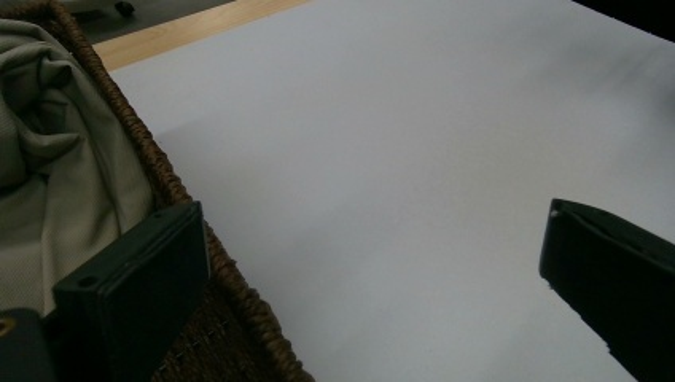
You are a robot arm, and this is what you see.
measured distance the surface at [599, 317] to the beige cloth located at [54, 159]: 25 cm.
the beige cloth located at [54, 159] distance from viewpoint: 19 cm.
measured depth of the surface at [499, 120]: 35 cm.
the surface at [397, 228] depth (from camera): 27 cm.
viewer distance to the surface at [599, 317]: 7 cm.
